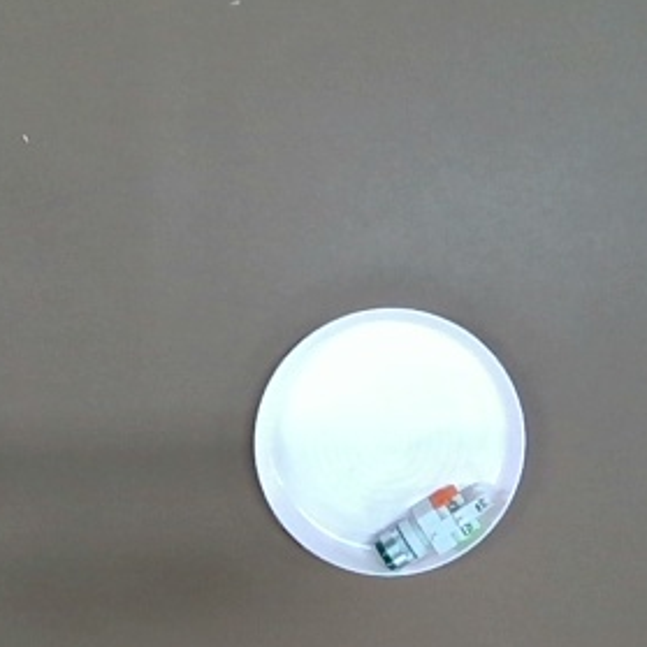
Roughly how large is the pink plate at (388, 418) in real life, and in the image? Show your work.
Physical size: about 18.6 cm
Edges: (253, 442), (525, 442)
Apparent size = 525 - 253 = 272 px
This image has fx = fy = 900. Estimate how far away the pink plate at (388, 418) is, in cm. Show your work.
Depth = focal length * physical size / apparent size = 900 * 18.6 / 272 = 61.5 cm
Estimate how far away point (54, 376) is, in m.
0.63
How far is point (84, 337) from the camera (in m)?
0.62
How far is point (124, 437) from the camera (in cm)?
63.3
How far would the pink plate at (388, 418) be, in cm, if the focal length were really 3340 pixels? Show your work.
Depth = focal length * physical size / apparent size = 3340 * 18.6 / 272 = 228.4 cm
